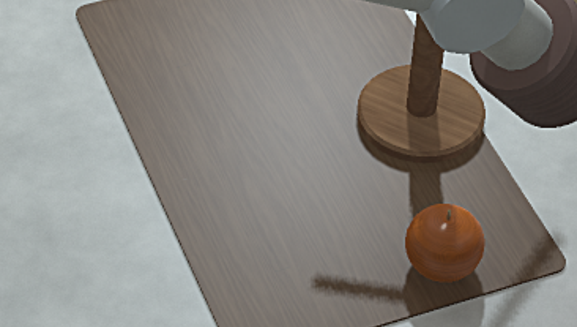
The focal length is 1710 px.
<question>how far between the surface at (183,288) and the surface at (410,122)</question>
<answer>0.8 feet</answer>
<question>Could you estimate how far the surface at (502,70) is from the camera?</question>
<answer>3.2 feet</answer>
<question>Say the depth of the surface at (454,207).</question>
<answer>4.3 feet</answer>
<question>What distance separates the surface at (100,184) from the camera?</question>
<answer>4.6 feet</answer>
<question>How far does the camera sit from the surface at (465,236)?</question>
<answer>4.3 feet</answer>
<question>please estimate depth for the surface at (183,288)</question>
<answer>4.4 feet</answer>
